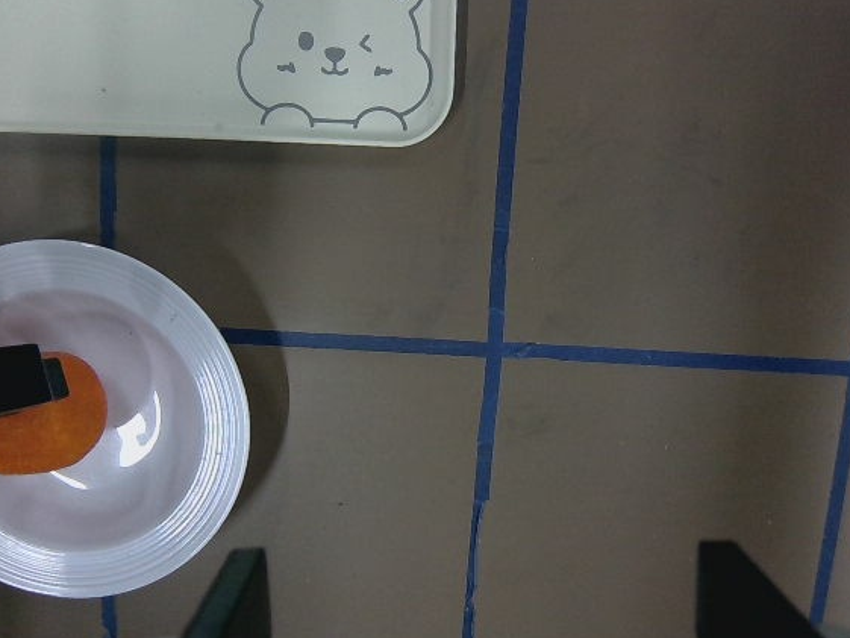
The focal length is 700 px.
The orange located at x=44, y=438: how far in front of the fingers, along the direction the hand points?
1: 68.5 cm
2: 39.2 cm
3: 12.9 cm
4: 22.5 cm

4

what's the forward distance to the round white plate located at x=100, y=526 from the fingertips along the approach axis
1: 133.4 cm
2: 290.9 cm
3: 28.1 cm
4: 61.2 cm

3

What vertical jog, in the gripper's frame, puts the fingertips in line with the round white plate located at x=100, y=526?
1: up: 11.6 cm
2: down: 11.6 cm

2

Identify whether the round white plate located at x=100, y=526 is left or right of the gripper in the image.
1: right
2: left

2

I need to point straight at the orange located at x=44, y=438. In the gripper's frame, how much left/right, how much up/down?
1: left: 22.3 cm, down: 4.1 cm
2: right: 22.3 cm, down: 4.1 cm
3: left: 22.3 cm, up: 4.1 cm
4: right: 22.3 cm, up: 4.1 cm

1

